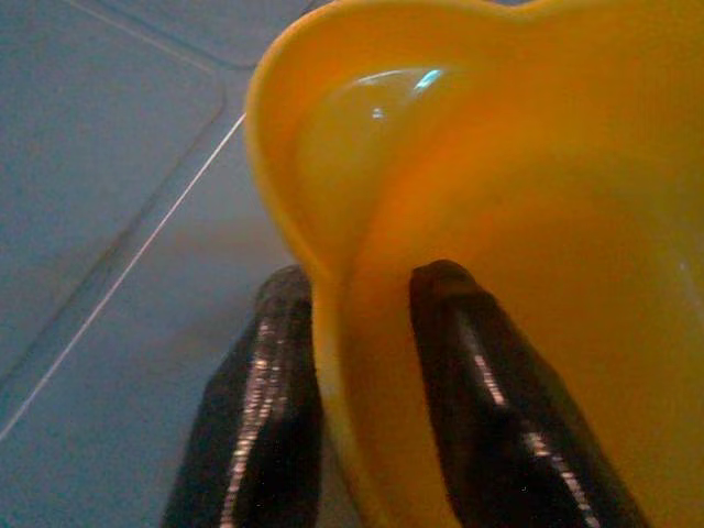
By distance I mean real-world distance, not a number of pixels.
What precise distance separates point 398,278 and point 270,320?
0.099ft

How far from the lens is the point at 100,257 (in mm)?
82

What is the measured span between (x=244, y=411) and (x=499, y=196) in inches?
3.25

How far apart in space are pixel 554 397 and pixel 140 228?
78mm

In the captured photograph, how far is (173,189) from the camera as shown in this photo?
0.091 meters

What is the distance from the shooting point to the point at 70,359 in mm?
75

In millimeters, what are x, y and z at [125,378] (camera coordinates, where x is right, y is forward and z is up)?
(-38, 74, -20)

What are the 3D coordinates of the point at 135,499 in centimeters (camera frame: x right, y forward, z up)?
(-3.3, 6.8, -3.7)

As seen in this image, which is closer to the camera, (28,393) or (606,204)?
(28,393)

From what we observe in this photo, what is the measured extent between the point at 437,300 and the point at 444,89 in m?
0.054

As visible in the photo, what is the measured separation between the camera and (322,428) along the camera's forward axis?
64 millimetres

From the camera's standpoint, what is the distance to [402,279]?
91 millimetres

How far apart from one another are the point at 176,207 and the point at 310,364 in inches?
1.81

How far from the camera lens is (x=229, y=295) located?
0.079 m

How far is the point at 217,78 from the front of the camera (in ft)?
0.329

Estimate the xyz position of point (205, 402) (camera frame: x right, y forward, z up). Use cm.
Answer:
(-2.2, 6.8, -2.2)

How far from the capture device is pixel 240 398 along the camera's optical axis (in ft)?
0.203

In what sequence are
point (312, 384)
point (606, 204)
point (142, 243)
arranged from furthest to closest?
point (606, 204) → point (142, 243) → point (312, 384)

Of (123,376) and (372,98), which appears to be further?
(372,98)

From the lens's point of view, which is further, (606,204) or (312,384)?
(606,204)

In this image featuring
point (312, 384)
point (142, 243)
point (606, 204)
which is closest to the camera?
point (312, 384)

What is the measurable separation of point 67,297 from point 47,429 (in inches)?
0.86

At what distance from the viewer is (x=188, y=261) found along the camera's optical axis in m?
0.084
